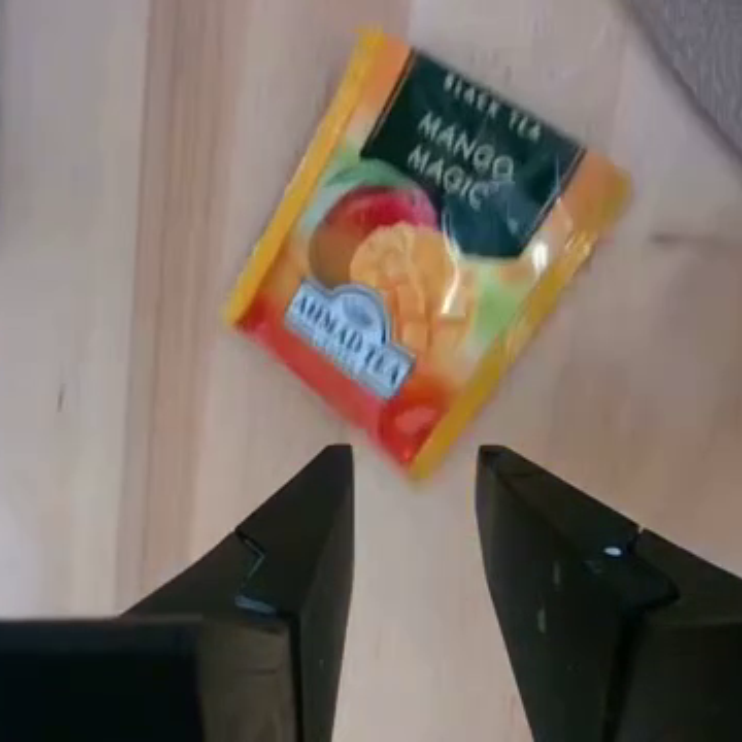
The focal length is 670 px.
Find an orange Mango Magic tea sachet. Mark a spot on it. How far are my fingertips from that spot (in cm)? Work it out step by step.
Where the fingertips would meet: at (428, 484), depth ≈ 10.9 cm
Orange Mango Magic tea sachet: at (446, 209), depth ≈ 13.9 cm
Ahead = object depth − fingertip depth = 13.9 − 10.9 = 3.0 cm
Right of the fingertips ≈ 0.7 cm
Down from the fingertips ≈ -5.2 cm
Distance = √(ahead² + right² + down²) = √(3.0² + 0.7² + (-5.2)²) = 6.0 cm
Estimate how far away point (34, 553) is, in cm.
20.9
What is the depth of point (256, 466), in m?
0.169
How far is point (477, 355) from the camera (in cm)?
13.9
